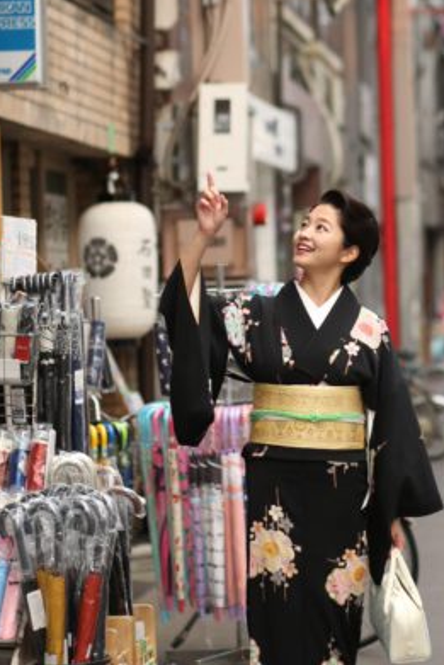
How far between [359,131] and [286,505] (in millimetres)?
23436

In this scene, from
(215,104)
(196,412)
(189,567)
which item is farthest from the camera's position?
(215,104)

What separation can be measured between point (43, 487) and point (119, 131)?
828cm

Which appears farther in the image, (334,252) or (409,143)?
(409,143)

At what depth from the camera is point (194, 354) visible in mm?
6319

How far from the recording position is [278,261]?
23.0 metres

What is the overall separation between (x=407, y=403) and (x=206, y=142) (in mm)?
6355

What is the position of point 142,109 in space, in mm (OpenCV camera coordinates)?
(-648, -1806, 14909)

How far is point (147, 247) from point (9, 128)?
1512mm

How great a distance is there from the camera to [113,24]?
14496 millimetres

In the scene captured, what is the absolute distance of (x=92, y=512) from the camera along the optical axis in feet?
20.5

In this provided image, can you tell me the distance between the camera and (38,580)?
244 inches

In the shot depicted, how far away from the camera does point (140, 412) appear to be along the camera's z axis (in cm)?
892

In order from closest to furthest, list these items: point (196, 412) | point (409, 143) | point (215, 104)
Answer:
1. point (196, 412)
2. point (215, 104)
3. point (409, 143)

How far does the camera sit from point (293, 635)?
20.9 ft

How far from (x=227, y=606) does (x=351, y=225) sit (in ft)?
8.69

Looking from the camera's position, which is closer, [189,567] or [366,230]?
[366,230]

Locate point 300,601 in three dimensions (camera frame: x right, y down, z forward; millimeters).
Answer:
(269, 925, 6369)

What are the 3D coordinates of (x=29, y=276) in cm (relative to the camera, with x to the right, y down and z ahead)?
(-77, -23, 738)

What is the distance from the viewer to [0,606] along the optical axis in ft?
20.4

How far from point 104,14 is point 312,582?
872 centimetres

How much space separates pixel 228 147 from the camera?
495 inches

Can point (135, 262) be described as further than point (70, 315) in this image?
Yes
